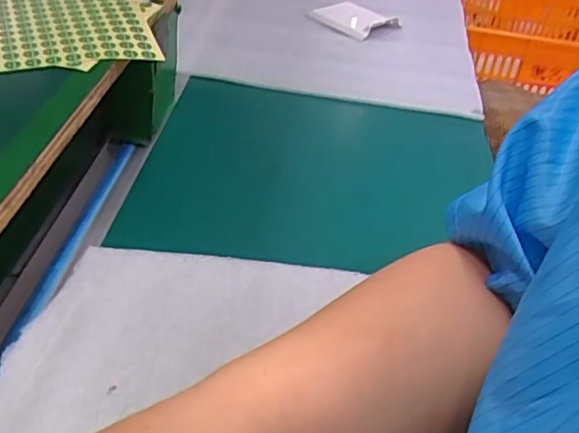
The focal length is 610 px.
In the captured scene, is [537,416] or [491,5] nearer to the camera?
[537,416]

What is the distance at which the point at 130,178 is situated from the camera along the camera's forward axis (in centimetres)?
49.9

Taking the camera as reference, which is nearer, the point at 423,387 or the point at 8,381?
the point at 423,387

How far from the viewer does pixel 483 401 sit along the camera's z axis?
0.792 ft

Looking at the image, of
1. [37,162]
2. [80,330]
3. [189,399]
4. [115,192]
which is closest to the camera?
[189,399]

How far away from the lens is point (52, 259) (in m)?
0.402

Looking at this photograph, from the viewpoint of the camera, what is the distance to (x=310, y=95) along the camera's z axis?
0.613 meters

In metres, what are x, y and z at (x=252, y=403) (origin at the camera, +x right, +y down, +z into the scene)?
(-0.013, 0.067, 0.215)

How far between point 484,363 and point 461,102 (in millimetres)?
398

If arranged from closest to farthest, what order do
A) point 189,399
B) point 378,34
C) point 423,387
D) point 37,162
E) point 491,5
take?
point 189,399
point 423,387
point 37,162
point 378,34
point 491,5

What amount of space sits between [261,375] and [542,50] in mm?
1366

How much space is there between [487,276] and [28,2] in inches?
15.24

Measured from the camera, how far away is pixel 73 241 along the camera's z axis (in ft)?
1.361

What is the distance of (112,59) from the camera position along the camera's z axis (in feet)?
1.320

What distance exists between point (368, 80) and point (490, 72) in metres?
0.909

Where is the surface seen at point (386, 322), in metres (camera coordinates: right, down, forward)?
(0.043, 0.047, 0.264)

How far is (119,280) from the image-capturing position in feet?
1.265

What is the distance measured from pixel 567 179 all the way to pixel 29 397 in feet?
0.936

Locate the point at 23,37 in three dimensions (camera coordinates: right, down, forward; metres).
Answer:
(-0.177, -0.119, 0.411)

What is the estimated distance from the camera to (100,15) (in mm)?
447

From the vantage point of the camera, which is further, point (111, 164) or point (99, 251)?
point (111, 164)

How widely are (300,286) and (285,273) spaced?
16mm

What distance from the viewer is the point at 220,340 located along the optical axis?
0.357 metres
